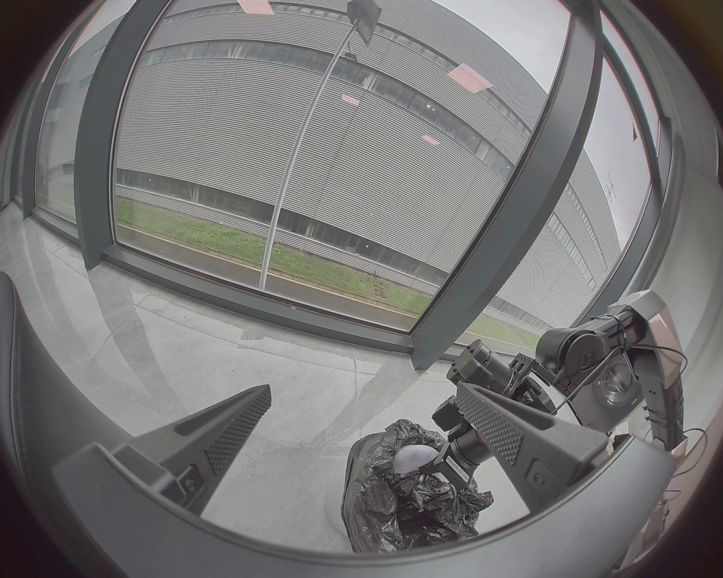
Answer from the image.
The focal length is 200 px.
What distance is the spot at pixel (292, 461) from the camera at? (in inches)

13

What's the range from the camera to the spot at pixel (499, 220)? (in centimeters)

49

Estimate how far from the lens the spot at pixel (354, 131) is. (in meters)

0.43

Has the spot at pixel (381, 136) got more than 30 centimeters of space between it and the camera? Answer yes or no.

Yes.

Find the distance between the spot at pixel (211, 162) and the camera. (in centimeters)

41

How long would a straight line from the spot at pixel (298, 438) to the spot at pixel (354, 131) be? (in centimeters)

79

